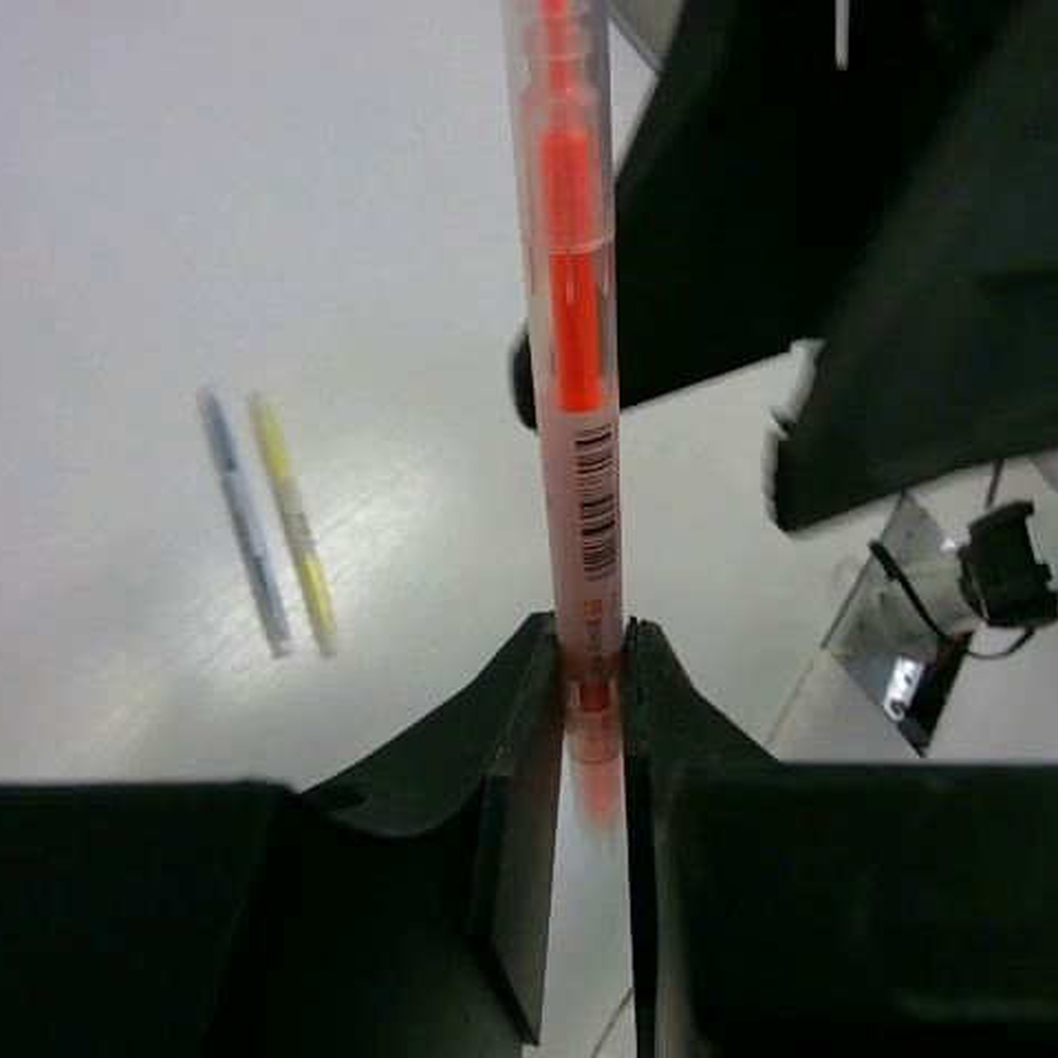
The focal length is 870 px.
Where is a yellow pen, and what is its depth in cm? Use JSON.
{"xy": [263, 419], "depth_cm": 48.2}
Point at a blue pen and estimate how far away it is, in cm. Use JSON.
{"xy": [214, 419], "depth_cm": 46.7}
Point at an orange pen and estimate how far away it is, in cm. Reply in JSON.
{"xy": [558, 42], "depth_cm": 8.6}
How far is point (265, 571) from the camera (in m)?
0.46
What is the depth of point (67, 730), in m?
0.39
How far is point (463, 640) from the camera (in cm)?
50.7
